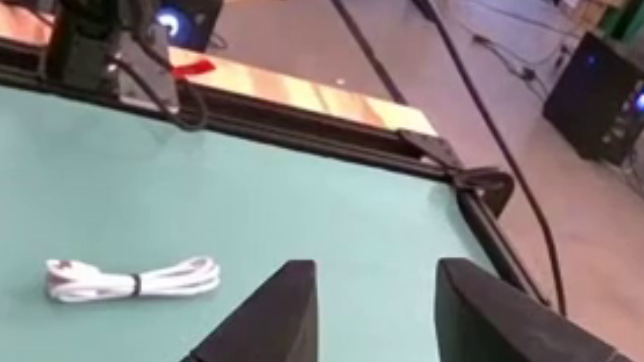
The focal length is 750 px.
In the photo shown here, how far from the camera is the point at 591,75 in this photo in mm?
3460

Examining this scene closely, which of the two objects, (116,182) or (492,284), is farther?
(116,182)

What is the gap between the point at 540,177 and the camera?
3082 millimetres

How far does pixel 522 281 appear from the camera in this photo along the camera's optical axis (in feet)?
2.027

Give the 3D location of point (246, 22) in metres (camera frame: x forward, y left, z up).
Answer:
(3.356, 0.335, 0.710)

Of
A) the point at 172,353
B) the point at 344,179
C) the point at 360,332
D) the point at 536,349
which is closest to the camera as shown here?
the point at 536,349

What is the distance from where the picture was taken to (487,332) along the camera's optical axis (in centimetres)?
8.4

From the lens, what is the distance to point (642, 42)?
3.540m

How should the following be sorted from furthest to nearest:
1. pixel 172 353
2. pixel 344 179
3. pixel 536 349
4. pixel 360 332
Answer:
pixel 344 179
pixel 360 332
pixel 172 353
pixel 536 349

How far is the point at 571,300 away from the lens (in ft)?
7.715

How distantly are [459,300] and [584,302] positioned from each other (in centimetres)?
244.9

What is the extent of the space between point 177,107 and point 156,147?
4.6cm

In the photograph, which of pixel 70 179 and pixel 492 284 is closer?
pixel 492 284

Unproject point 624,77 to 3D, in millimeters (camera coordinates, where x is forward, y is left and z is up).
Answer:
(3322, -1342, 459)

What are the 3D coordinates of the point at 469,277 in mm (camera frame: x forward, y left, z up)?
(98, -19, -12)

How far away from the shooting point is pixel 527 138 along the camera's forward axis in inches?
134.26

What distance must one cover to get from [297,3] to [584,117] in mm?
1514

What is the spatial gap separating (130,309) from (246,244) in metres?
0.115

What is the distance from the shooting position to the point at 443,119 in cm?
310.9

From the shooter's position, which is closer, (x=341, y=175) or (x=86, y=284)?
(x=86, y=284)

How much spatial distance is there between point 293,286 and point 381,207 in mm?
563

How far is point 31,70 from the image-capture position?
62.1cm

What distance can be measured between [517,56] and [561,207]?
5.459ft
